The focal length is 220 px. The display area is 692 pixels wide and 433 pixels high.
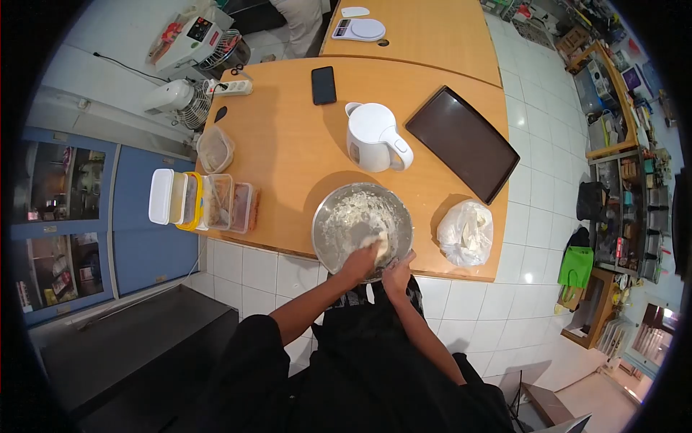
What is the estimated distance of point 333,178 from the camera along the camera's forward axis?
0.686m

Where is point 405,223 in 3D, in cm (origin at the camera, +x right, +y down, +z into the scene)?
(15.0, -0.2, 59.4)

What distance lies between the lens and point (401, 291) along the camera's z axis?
50.3 centimetres

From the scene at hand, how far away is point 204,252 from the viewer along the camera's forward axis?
1.451m

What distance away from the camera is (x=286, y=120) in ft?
2.210

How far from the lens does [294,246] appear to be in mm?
693

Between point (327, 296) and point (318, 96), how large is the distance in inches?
24.37

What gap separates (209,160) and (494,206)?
3.238ft

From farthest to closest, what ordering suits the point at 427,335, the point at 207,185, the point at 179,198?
the point at 207,185 > the point at 179,198 > the point at 427,335

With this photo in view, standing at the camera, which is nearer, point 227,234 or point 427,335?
point 427,335

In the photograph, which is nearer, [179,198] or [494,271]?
[179,198]

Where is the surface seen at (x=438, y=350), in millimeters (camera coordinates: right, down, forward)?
(182, 259, 379)

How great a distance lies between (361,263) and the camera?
548mm

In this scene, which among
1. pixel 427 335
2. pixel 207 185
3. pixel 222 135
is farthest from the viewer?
pixel 222 135

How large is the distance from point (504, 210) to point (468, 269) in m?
0.234

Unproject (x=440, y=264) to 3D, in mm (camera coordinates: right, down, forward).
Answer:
(282, 124, 645)

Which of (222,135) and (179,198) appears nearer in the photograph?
(179,198)

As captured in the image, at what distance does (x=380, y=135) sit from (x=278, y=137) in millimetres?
403

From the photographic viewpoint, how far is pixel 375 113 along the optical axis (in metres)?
0.449

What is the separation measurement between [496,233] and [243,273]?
1.599 m

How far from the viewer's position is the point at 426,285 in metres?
1.383

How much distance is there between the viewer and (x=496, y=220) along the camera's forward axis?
60.8 centimetres

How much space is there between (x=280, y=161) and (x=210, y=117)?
16.21 inches
